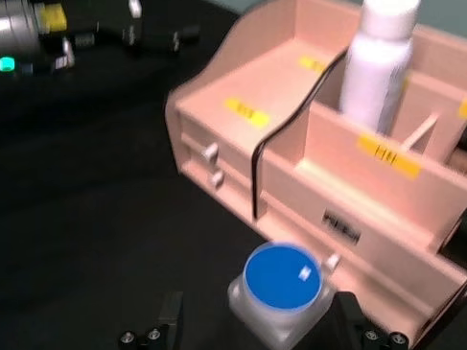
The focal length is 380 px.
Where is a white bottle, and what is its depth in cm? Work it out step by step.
Location: (380, 54)
Opposite edges: (350, 45), (410, 62)
Apparent size = √((410 - 350)² + (62 - 45)²) = 62 px
Physical size ≈ 4.2 cm
Distance = focal length × physical size / apparent size = 380 × 4.2 / 62 = 25.7 cm
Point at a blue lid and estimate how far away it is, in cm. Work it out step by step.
Location: (281, 272)
Opposite edges: (246, 267), (320, 286)
Apparent size = √((320 - 246)² + (286 - 267)²) = 76 px
Physical size ≈ 5.2 cm
Distance = focal length × physical size / apparent size = 380 × 5.2 / 76 = 26.0 cm
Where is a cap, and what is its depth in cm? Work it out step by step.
Location: (392, 1)
Opposite edges: (363, 4), (417, 13)
Apparent size = √((417 - 363)² + (13 - 4)²) = 55 px
Physical size ≈ 3.4 cm
Distance = focal length × physical size / apparent size = 380 × 3.4 / 55 = 23.5 cm
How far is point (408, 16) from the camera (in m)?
0.23
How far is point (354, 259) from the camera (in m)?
0.28
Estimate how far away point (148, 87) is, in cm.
52.1
